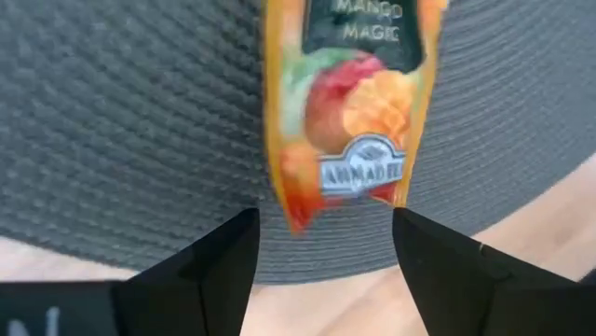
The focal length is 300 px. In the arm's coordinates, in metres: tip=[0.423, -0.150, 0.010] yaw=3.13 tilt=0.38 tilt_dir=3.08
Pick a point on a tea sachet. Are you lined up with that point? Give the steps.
Tea sachet: at (349, 122)
Where the gripper would land: (318, 213)
Offset right in the picture: about -0.001 m
Offset up in the picture: about 0.040 m
Picture right, in the arm's axes = (cos(yaw), sin(yaw)) = (cos(3.13), sin(3.13)) = (-1.000, 0.012)
Picture up, in the arm's axes = (-sin(yaw), cos(yaw)) = (-0.012, -1.000)
Move = offset right * picture right + offset up * picture up = -0.001 * (-1.000, 0.012) + 0.040 * (-0.012, -1.000) = (0.001, -0.040) m
Goal = tip + move = (0.423, -0.150) + (0.001, -0.040) = (0.424, -0.190) m
Distance to move = sqrt(0.001^2 + (-0.040)^2) = 0.040 m
Lined up (within 0.02 m)? 0.040 >= 0.02, so no
